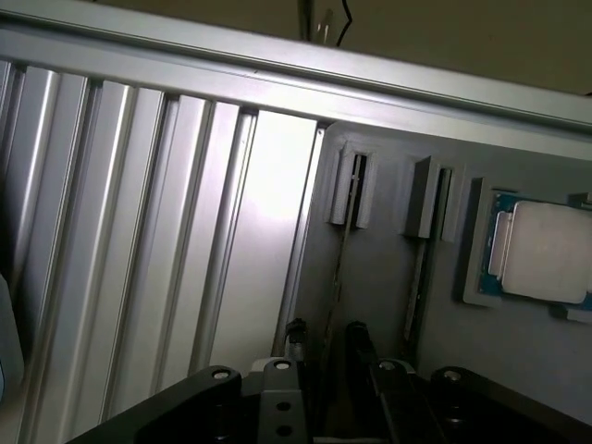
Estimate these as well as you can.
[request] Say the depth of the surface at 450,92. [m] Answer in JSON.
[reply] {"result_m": 0.179}
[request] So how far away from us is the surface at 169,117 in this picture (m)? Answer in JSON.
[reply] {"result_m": 0.185}
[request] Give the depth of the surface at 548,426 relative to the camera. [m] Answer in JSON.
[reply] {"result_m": 0.076}
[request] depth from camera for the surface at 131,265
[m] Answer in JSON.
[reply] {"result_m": 0.184}
